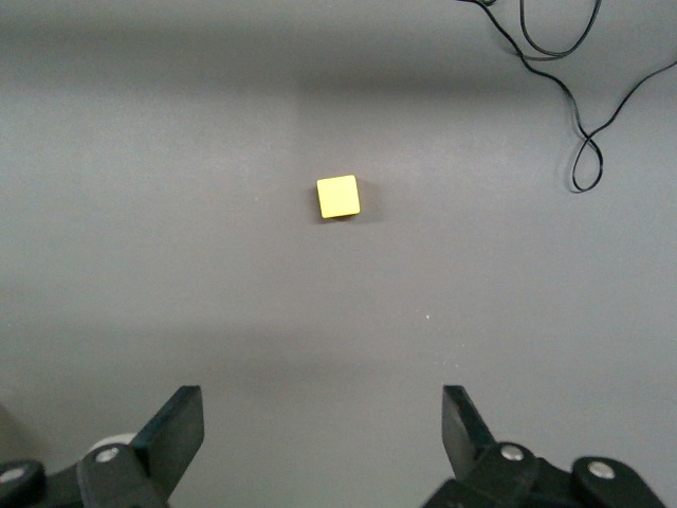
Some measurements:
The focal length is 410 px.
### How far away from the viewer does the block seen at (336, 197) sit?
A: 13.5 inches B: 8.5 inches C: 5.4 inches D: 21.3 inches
D

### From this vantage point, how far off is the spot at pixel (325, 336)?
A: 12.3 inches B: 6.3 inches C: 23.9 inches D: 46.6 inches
C

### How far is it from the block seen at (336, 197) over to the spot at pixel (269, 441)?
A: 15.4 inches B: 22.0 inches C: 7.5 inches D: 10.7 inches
A

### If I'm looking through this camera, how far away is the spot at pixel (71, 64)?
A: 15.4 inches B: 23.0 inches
B

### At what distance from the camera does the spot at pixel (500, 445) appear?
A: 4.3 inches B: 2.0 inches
A

